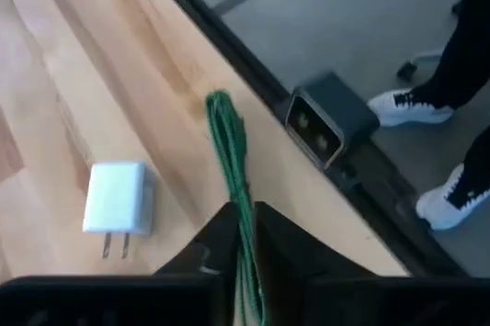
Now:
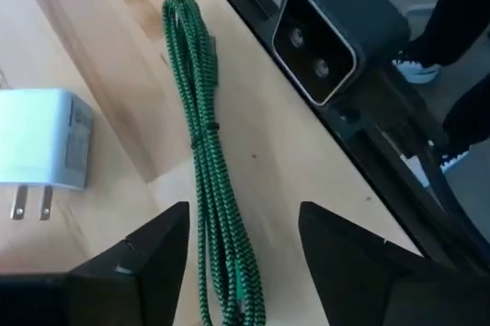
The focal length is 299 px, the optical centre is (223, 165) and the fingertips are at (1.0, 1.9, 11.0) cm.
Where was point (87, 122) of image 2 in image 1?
[152, 185]
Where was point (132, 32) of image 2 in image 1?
[182, 117]
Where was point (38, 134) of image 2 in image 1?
[123, 195]
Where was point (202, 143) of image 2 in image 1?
[237, 198]
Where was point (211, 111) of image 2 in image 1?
[243, 173]
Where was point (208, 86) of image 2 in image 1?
[240, 156]
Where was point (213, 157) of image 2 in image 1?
[246, 208]
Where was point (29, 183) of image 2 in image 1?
[118, 230]
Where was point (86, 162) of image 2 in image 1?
[152, 214]
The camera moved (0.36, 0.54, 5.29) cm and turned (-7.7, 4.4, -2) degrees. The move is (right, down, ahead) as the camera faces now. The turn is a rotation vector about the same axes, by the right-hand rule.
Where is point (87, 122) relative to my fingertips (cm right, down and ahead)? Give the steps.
Match in image 1: (152, 185)
Lens distortion: small
Without the rotation = (152, 185) rotated by (7.7, -4.4, 2) degrees = (127, 142)
Disparity in x = 127 - 87 = 40 px
Pixels from centre = 127 - 223 = -96 px
Depth = (focal length * move right - pixels from centre * move ahead) / disparity = (299 * 0.36 - (-96) * 5.29) / 40 = (107.64 - (-507.84)) / 40 = 615.48 / 40 = 15.4 cm
Right of the camera = (x - centre x) * depth / focal length = (87 - 223) * 15.4 / 299 = -7.0 cm
Down from the camera = (y - centre y) * depth / focal length = (122 - 165) * 15.4 / 299 = -2.2 cm
Offset = (right, down, depth) - fingertips = (-7.0, -2.2, 15.4) - (1.0, 1.9, 11.0) = (-8.0, -4.1, 4.4) cm
If I closed now, would that point be between the fingertips? no
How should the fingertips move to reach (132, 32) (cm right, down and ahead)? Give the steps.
Match in image 1: (182, 117)
Lens distortion: small
Without the rotation = (182, 117) rotated by (7.7, -4.4, 2) degrees = (159, 72)
Disparity in y = 72 - 32 = 40 px
Pixels from centre = 72 - 165 = -93 px
Depth = (focal length * move down - pixels from centre * move ahead) / disparity = (299 * 0.54 - (-93) * 5.29) / 40 = (161.46 - (-491.97)) / 40 = 653.43 / 40 = 16.3 cm
Right of the camera ~ -5.0 cm
Down from the camera ~ -7.4 cm
Offset = (right, down, depth) - fingertips = (-5.0, -7.4, 16.3) - (1.0, 1.9, 11.0) = (-6.0, -9.3, 5.3) cm
If I closed now, would that point be between the fingertips? no
